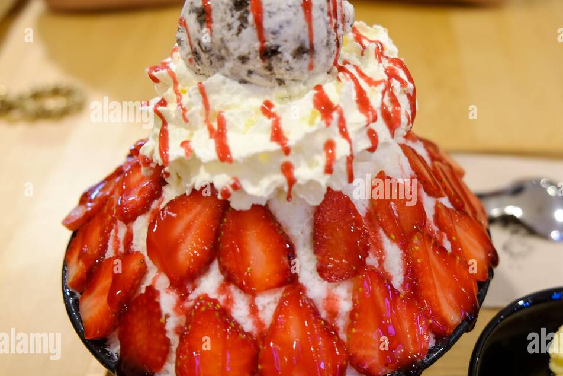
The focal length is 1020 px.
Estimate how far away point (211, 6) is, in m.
0.366
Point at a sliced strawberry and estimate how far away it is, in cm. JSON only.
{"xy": [301, 354], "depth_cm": 37.7}
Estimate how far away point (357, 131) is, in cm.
37.8
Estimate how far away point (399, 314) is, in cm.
39.5
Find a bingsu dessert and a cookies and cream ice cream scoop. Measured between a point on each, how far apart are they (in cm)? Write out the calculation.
Bingsu dessert: pixel (276, 203), depth: about 39.5 cm
Cookies and cream ice cream scoop: pixel (264, 18), depth: about 36.1 cm
Offset across the image: about 6.5 cm
Depth offset = 39.5 - 36.1 = 3.4 cm
Distance = sqrt(offset across the image^2 + depth offset^2) = sqrt(6.5^2 + 3.4^2) = 7.3 cm
